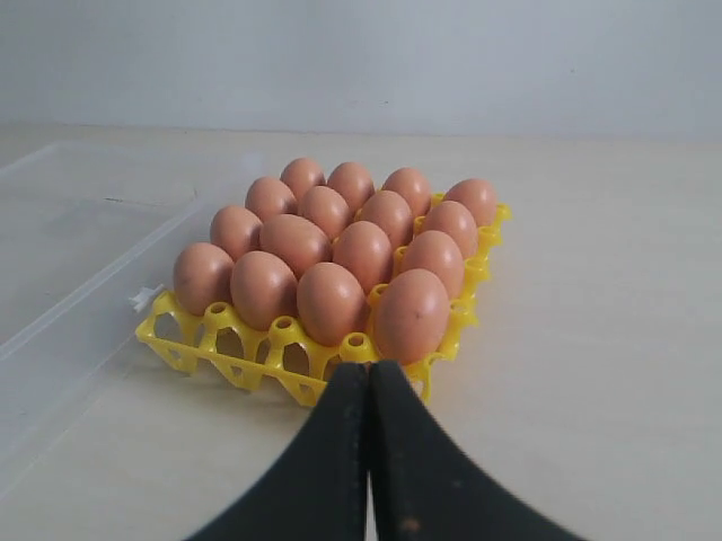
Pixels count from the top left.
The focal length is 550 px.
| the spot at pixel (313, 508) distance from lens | 6.7 centimetres |
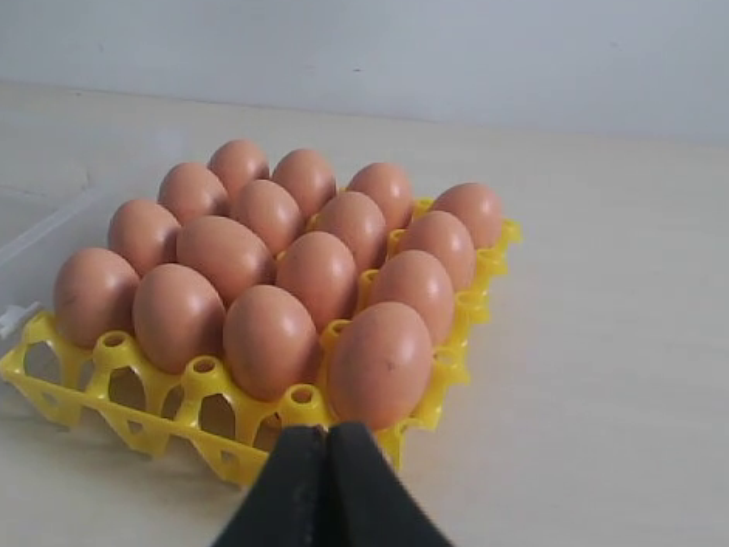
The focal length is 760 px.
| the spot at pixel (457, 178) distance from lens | 60.3 centimetres |
